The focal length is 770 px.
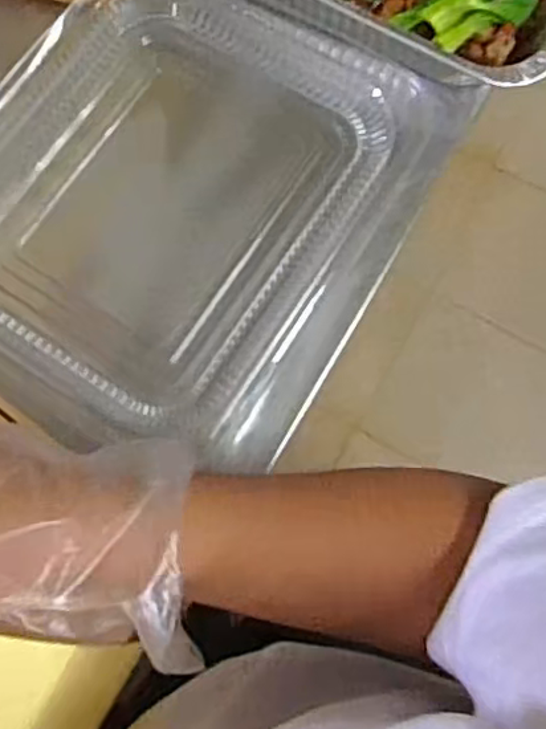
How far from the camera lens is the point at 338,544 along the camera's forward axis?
31.5 centimetres

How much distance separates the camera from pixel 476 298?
1.502m

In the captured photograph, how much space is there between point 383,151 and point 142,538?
1.161 feet

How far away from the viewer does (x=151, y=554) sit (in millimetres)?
264

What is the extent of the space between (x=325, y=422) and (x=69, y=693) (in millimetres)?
1109

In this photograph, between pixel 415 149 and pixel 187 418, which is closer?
pixel 187 418

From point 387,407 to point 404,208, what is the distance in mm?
931

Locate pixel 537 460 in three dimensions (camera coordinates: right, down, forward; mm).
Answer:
(462, 166, 1411)

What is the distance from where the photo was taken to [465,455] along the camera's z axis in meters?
1.430

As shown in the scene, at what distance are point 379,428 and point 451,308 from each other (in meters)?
0.266

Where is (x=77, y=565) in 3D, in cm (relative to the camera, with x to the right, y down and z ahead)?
(-6.4, 6.5, 25.0)

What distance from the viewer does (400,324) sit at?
1453 millimetres

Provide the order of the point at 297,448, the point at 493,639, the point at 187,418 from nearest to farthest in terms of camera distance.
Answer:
the point at 493,639 → the point at 187,418 → the point at 297,448

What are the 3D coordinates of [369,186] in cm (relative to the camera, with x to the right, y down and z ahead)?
(6.4, -12.1, 52.0)

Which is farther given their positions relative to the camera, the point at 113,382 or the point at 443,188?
the point at 443,188

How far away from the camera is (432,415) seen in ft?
4.758

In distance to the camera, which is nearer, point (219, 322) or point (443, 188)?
point (219, 322)

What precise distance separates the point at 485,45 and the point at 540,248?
110.0 cm

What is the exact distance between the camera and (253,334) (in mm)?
496

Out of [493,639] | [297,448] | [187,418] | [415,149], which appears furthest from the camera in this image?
[297,448]

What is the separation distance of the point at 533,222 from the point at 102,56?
120.0 centimetres

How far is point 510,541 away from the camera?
29.7 centimetres

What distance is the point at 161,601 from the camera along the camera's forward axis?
0.836 feet
